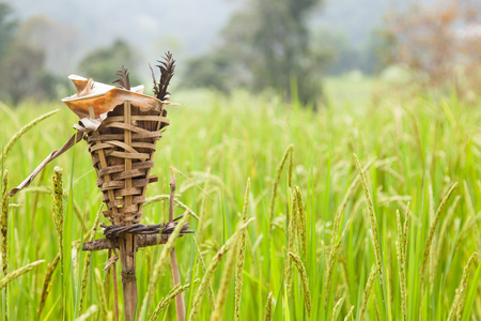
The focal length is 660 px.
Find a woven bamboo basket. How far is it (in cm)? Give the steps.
Location: (126, 158)
Edge pixels: (117, 225), (133, 105)
Apparent span = √((133 − 117)² + (225 − 105)²) = 121 px
True span ≈ 22.0 cm
Depth = focal length × true span / apparent span = 660 × 22.0 / 121 = 120.0 cm
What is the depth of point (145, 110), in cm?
120.1
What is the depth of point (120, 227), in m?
1.183
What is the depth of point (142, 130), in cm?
119.2
